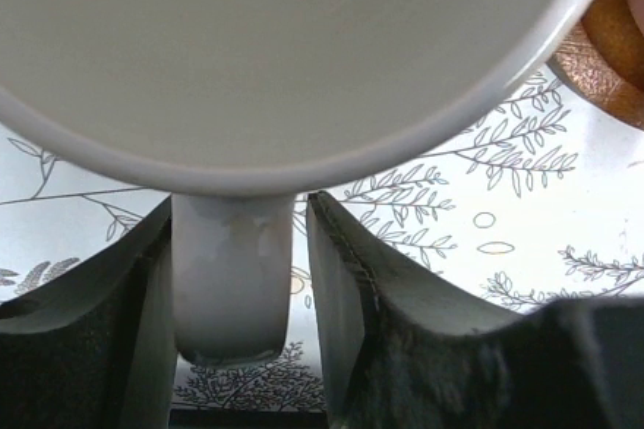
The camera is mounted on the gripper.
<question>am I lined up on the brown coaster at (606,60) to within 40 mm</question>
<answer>nope</answer>
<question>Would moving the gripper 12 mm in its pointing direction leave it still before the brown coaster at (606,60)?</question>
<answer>yep</answer>
